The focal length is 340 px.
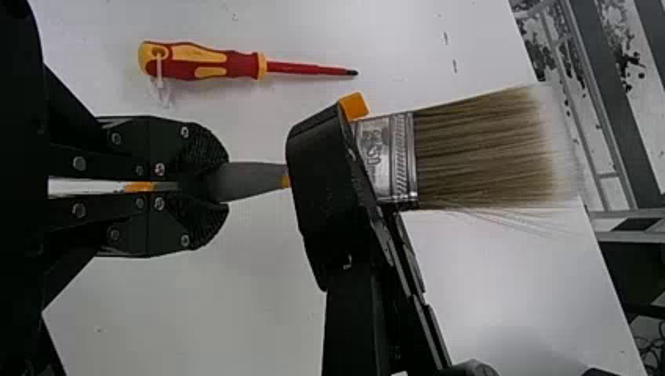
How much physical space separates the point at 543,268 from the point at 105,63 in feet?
1.71

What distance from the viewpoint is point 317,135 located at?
13.1cm

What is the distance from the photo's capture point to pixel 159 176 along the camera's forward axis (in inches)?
5.72

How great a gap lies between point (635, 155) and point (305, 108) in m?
2.26

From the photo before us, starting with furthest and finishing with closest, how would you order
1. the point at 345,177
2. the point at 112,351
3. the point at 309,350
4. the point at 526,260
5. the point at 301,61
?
the point at 526,260, the point at 301,61, the point at 309,350, the point at 112,351, the point at 345,177

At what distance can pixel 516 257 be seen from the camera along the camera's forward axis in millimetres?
416

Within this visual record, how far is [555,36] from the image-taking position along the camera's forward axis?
66.86 inches

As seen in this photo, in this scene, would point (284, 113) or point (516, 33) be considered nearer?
point (284, 113)

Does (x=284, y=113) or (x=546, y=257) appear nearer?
(x=284, y=113)

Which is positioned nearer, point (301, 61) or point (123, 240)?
point (123, 240)

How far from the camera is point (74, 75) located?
10.39 inches

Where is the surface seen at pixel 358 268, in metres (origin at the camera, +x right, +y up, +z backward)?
(0.009, -0.029, -0.119)

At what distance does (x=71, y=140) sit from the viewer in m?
0.12

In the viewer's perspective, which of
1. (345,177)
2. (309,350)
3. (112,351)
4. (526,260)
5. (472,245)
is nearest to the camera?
(345,177)

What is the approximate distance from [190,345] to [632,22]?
2.79 m

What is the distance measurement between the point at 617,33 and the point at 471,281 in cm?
233.9

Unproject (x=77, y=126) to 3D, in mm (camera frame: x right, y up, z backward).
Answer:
(-89, 21, -117)

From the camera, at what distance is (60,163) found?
0.10m

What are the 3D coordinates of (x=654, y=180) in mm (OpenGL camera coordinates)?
(1790, 31, -1875)

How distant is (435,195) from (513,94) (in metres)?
0.05

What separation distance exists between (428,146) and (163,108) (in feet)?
0.78

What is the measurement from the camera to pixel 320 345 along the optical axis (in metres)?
0.31

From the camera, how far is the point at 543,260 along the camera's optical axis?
432mm
